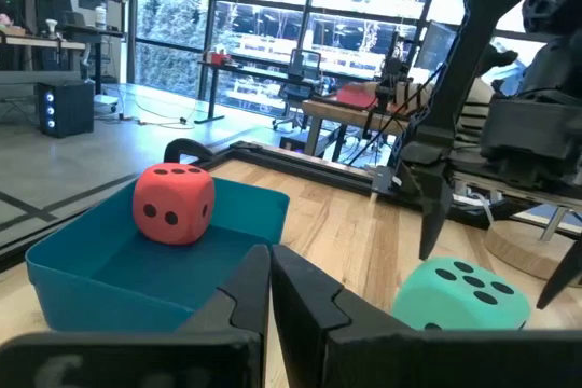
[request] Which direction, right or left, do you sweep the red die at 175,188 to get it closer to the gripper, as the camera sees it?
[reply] right
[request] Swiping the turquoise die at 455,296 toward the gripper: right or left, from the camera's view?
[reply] left
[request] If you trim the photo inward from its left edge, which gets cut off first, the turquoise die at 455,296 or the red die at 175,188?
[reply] the red die
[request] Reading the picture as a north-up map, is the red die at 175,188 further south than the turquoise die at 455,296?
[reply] no
